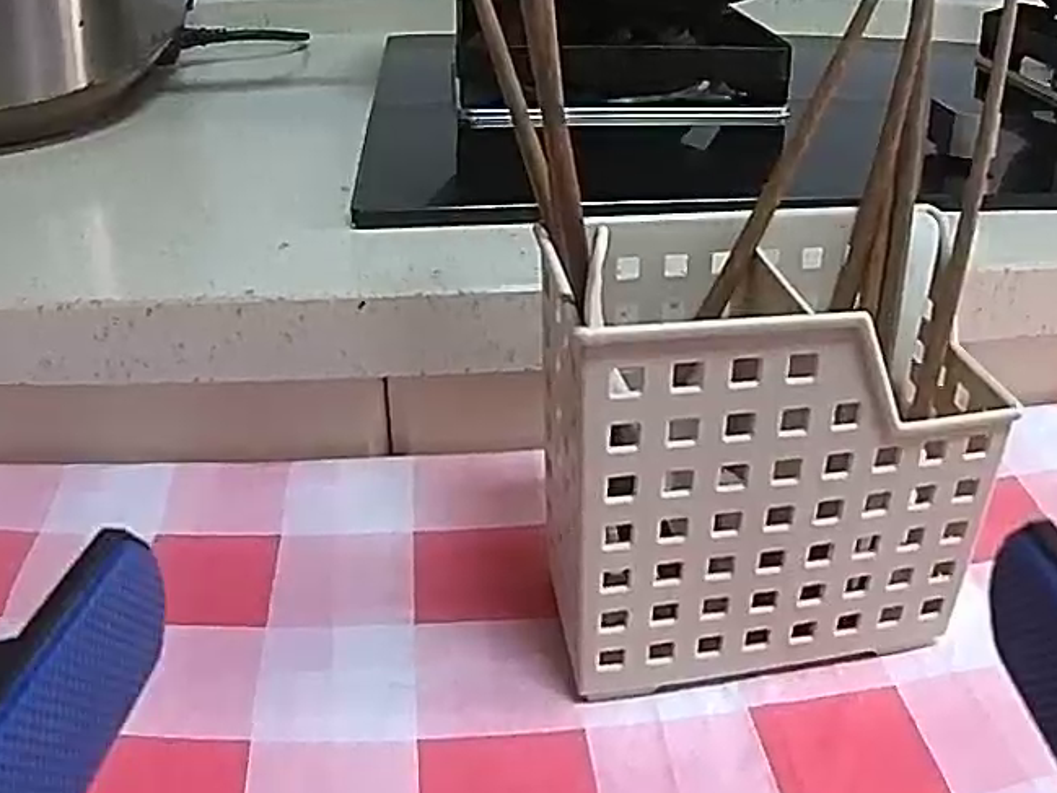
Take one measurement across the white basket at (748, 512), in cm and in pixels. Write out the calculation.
Physical span ≈ 15.6 cm
Opposite edges: (772, 224), (791, 667)
Span in the image = sqrt((791 - 772)^2 + (667 - 224)^2) = 443 px
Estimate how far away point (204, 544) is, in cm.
38.9
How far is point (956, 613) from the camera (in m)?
0.36
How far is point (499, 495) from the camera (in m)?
0.43
